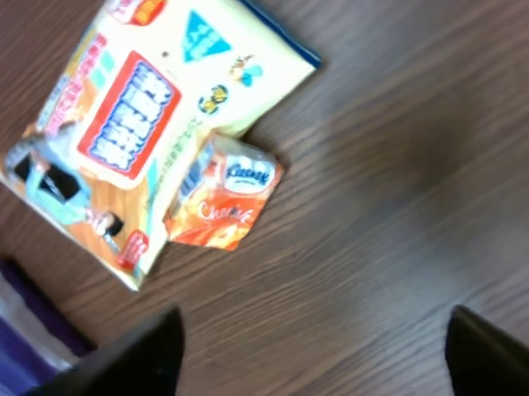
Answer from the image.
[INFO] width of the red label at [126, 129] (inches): 2
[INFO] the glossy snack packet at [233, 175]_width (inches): 2
